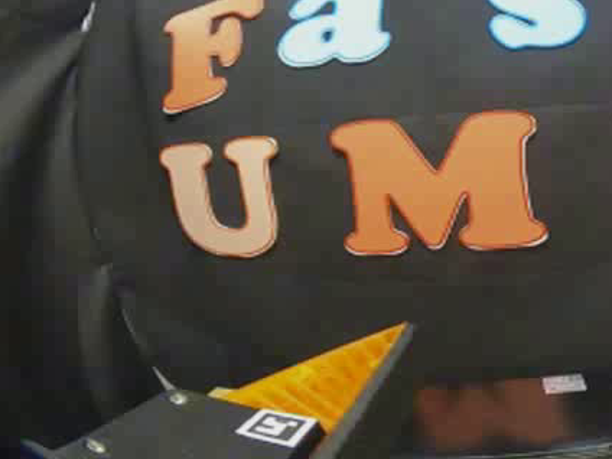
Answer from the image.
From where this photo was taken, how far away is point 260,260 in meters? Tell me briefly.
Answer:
Seen from the camera, point 260,260 lies at a depth of 0.849 metres.
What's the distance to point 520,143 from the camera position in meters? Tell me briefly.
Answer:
The distance from the camera to point 520,143 is 0.648 metres.
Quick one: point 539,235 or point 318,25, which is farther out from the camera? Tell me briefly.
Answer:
Between point 318,25 and point 539,235, the more distant from the lens is point 318,25.
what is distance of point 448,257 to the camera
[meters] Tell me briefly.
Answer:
The camera is separated from point 448,257 by 0.713 metres.
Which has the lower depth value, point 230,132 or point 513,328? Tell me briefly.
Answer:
Of the two, point 230,132 and point 513,328, the one nearest the camera is point 513,328.
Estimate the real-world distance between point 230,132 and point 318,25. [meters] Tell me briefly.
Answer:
The actual distance between point 230,132 and point 318,25 is close to 0.266 metres.
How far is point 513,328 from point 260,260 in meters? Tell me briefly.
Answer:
Point 260,260 lies at a distance from point 513,328 of about 0.446 metres.
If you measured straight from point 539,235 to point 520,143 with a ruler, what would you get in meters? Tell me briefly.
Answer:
The estimated distance from point 520,143 to point 539,235 is 0.168 metres.
